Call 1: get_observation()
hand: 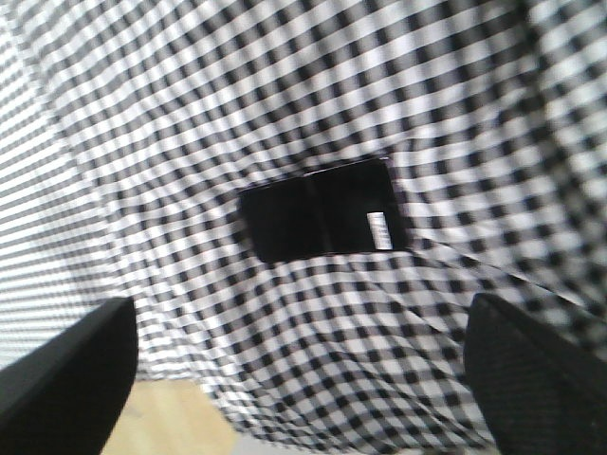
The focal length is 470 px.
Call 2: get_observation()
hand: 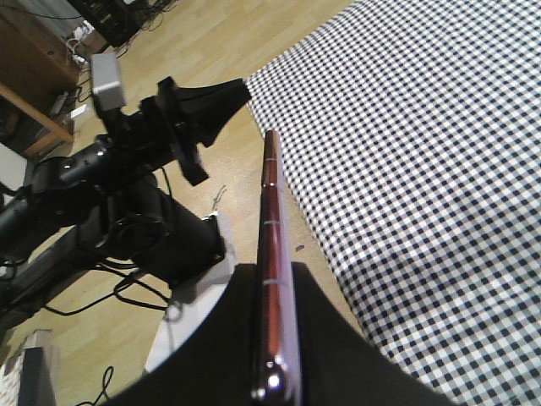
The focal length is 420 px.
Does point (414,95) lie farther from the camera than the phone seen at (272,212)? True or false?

true

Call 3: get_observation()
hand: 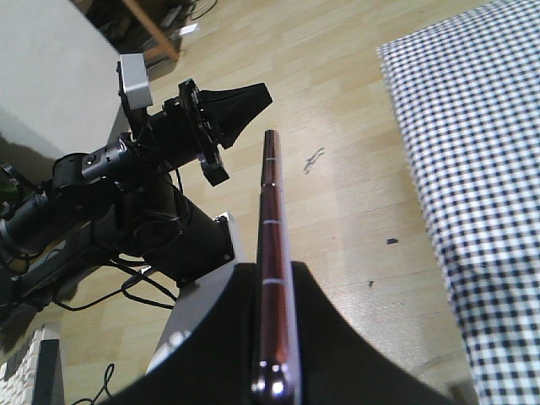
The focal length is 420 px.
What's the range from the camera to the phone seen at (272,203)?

about 5.2 inches

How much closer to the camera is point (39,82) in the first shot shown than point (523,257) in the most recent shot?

4.7 inches

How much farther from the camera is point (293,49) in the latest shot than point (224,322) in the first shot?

68.9 inches

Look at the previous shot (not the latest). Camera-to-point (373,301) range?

about 25.5 inches

